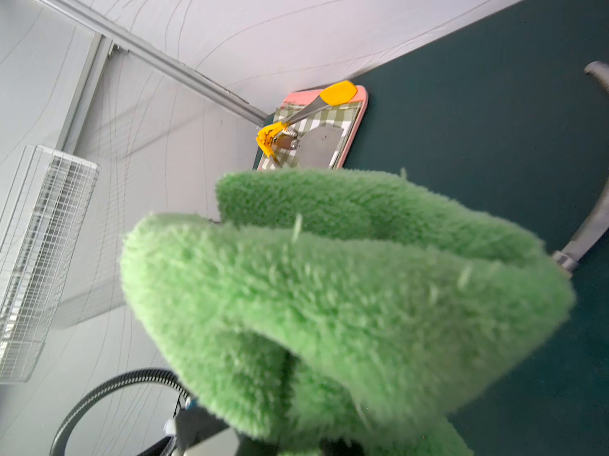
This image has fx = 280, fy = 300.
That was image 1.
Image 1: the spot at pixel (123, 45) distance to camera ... 58.7 cm
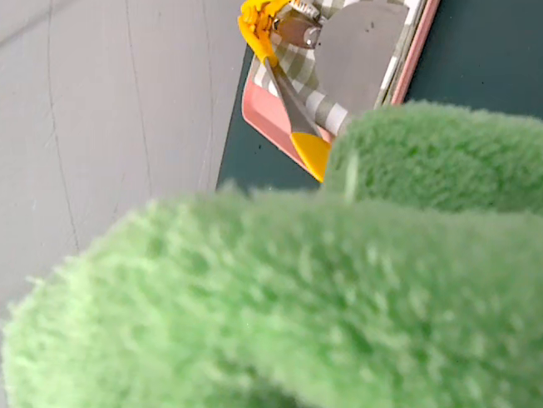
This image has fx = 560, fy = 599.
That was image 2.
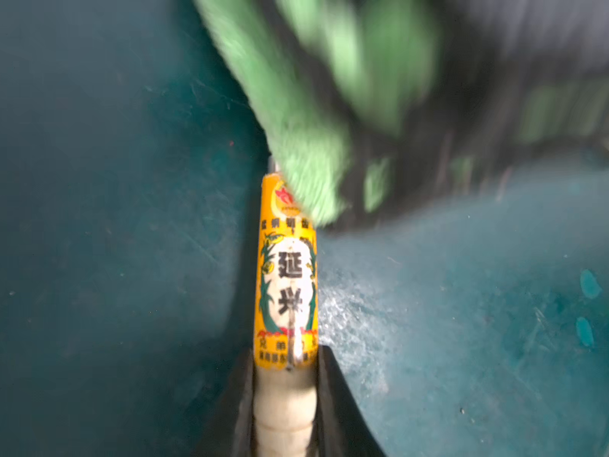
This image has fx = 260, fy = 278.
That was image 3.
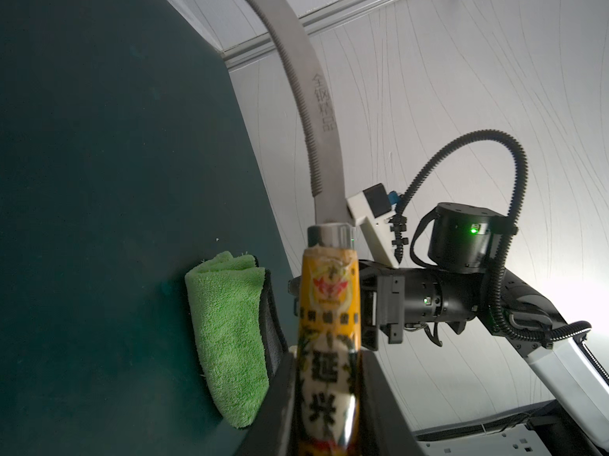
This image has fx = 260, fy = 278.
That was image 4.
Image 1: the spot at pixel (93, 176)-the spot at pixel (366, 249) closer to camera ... The spot at pixel (366, 249)
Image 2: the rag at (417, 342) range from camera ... 5.3 cm
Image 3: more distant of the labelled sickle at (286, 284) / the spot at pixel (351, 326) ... The spot at pixel (351, 326)
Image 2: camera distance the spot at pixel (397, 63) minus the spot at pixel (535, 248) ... 36.9 cm
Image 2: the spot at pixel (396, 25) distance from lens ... 43.8 cm
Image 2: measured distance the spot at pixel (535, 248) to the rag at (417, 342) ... 1.6 cm
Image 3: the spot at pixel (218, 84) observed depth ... 10.3 cm
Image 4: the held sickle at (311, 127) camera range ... 7.7 cm
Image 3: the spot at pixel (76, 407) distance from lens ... 7.5 cm
